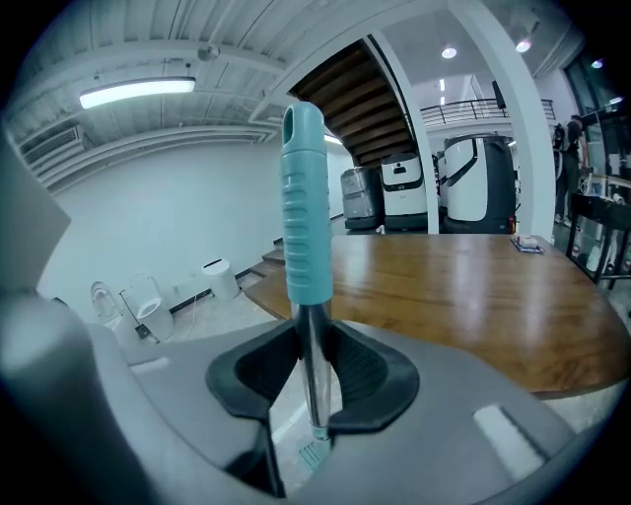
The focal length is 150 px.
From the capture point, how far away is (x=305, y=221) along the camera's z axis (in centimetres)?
8.2

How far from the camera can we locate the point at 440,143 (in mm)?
4027

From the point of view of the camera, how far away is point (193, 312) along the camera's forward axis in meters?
1.664

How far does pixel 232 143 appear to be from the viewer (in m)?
2.253

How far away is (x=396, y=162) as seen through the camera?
5.403 ft

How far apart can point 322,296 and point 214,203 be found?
2.791 m

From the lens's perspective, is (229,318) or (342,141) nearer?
(229,318)

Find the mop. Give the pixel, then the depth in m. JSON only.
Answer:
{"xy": [307, 276], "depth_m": 0.085}

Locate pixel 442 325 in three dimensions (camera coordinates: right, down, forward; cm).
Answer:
(21.3, 13.6, 18.7)

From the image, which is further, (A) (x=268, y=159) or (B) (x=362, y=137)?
(A) (x=268, y=159)

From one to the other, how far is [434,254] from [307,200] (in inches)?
19.31

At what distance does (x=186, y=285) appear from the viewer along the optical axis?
187.1 cm

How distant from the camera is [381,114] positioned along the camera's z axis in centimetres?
177.1

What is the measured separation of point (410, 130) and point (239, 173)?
3118 millimetres

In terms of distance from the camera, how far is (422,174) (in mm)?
1575

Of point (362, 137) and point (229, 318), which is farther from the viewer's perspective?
point (362, 137)

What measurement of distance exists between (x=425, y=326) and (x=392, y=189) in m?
2.039

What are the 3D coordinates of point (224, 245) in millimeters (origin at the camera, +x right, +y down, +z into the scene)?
(-1569, -4, 2324)
